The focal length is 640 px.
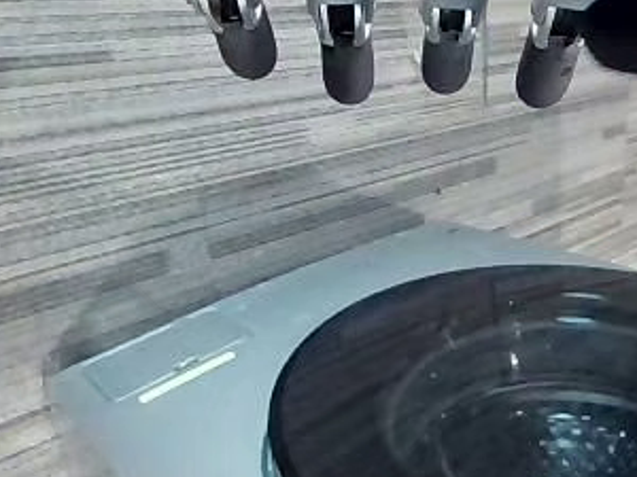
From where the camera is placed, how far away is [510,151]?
1.001 m

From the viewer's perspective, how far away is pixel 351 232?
2.895 ft

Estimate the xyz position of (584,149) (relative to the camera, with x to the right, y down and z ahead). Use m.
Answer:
(0.485, -0.161, 1.106)

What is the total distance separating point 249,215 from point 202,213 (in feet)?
0.186

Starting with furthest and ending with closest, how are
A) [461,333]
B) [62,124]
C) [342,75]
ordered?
[62,124] → [461,333] → [342,75]

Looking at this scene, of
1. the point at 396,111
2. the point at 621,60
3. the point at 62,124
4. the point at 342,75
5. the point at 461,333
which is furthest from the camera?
the point at 396,111

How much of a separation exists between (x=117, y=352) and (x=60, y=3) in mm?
320

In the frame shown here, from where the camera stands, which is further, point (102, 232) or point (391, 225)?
point (391, 225)

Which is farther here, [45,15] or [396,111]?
[396,111]

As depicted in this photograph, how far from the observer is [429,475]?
1.293ft

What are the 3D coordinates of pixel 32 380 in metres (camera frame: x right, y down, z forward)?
(-0.270, 0.134, 0.726)

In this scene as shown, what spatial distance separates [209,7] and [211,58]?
58.7cm

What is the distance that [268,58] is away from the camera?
0.602ft

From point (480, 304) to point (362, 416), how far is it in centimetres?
15.2

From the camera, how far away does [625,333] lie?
479 mm

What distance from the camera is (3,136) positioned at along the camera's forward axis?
645 mm

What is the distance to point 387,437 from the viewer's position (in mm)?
431

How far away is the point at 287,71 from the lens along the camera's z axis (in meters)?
0.765

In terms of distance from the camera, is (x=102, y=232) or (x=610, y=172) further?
(x=610, y=172)

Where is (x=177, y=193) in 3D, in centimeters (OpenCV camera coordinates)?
(-14.7, -5.1, 74.2)

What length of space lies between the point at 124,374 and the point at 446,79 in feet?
1.619

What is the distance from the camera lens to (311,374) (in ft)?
1.659

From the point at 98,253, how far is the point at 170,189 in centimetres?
9.2
